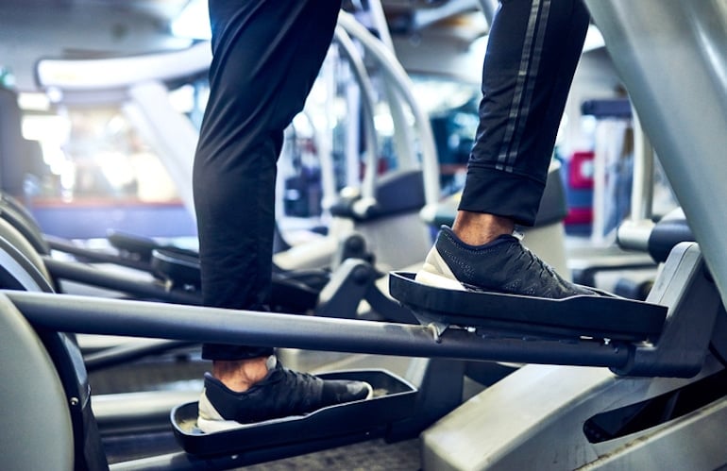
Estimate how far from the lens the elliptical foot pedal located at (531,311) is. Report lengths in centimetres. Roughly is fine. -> About 142 cm from the camera.
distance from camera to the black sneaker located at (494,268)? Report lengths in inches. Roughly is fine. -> 56 in or so.
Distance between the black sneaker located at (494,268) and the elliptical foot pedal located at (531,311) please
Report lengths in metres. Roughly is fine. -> Around 0.08 m, point to point.
